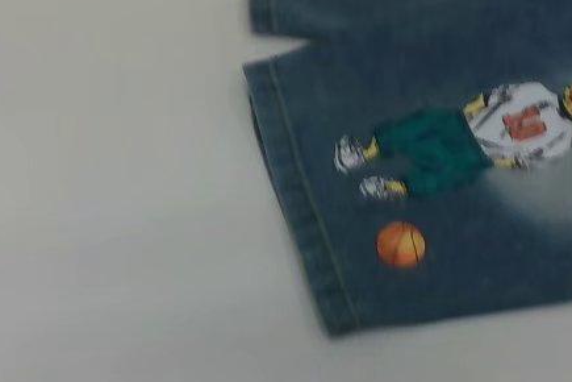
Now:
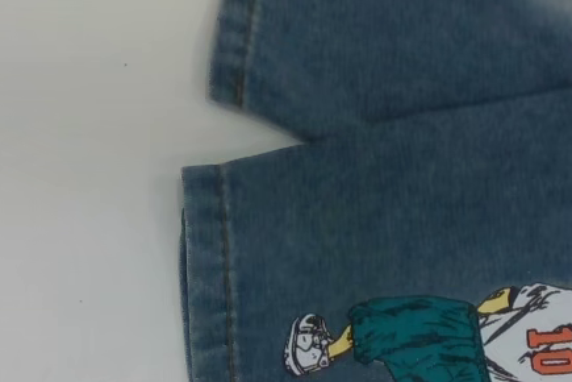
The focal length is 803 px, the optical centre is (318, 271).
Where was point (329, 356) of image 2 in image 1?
[364, 156]
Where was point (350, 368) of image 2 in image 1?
[380, 161]
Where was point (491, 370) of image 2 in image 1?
[481, 143]
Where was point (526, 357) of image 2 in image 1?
[505, 132]
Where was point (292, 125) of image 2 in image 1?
[308, 32]
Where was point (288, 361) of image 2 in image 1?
[337, 164]
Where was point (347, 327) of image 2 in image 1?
[373, 137]
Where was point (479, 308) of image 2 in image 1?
[463, 110]
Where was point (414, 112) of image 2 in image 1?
[389, 6]
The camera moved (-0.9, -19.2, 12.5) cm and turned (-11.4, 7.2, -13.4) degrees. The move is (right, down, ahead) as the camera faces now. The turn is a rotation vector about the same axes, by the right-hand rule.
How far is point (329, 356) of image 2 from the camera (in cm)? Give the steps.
Match in image 1: (364, 156)
Lens distortion: small
With the camera's turn undone = (364, 156) rotated by (11.4, -7.2, 13.4) degrees = (309, -10)
Disparity in y = -10 - 356 = -366 px
Pixels from centre = -10 - 271 = -281 px
Depth = (focal length * move down - pixels from centre * move ahead) / disparity = (803 * (-19.2) - (-281) * 12.5) / (-366) = (-15417.6 - (-3512.5)) / (-366) = -11905.1 / (-366) = 32.5 cm
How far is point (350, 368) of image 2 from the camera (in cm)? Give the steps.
Match in image 1: (380, 161)
Lens distortion: small
With the camera's turn undone = (380, 161) rotated by (11.4, -7.2, 13.4) degrees = (324, 0)
Disparity in y = 0 - 368 = -368 px
Pixels from centre = 0 - 271 = -271 px
Depth = (focal length * move down - pixels from centre * move ahead) / disparity = (803 * (-19.2) - (-271) * 12.5) / (-368) = (-15417.6 - (-3387.5)) / (-368) = -12030.1 / (-368) = 32.7 cm
